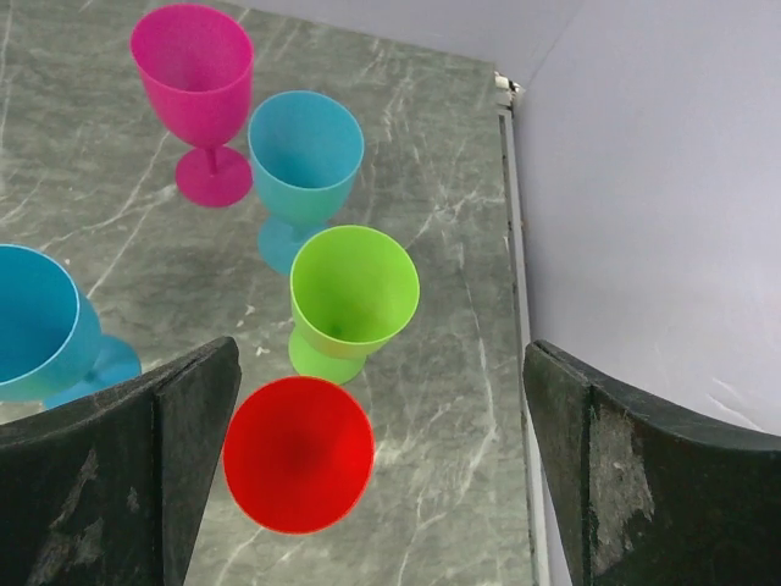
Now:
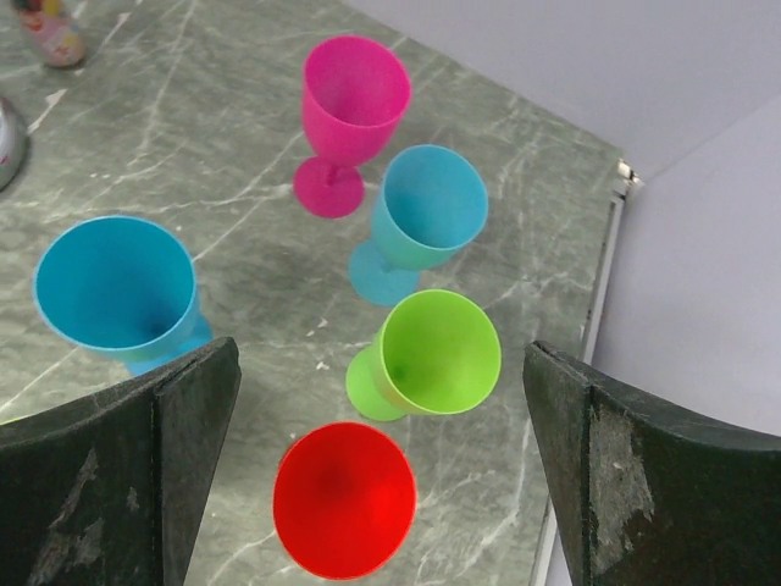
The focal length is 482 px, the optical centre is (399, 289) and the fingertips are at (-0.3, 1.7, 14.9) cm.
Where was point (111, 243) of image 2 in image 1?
out of view
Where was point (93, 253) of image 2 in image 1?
out of view
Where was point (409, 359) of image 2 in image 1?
[341, 312]
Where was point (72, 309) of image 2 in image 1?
out of view
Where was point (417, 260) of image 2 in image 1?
[314, 209]
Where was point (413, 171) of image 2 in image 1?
[282, 124]
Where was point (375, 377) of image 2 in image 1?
[309, 339]
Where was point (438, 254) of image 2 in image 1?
[329, 194]
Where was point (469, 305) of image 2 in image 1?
[372, 233]
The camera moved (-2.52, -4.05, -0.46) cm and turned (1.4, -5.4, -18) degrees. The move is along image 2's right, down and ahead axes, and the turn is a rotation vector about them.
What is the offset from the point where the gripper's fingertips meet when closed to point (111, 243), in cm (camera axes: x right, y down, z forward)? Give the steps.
Same point in image 1: out of view, so can't triangulate
Depth ≈ 30.1 cm
Right of the camera ≈ -18.2 cm
Down from the camera ≈ -2.9 cm
From the fingertips = (right, down, depth) − fingertips = (-18.2, -2.9, 30.1) − (-0.3, 1.7, 14.9) = (-17.9, -4.6, 15.2) cm
Would the fingertips close on that exact spot? no
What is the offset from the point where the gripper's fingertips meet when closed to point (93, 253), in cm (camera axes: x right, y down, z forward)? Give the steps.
Same point in image 1: out of view, so can't triangulate
Depth ≈ 29.8 cm
Right of the camera ≈ -19.2 cm
Down from the camera ≈ -2.3 cm
From the fingertips = (right, down, depth) − fingertips = (-19.2, -2.3, 29.8) − (-0.3, 1.7, 14.9) = (-18.9, -4.0, 14.9) cm
Would the fingertips close on that exact spot? no
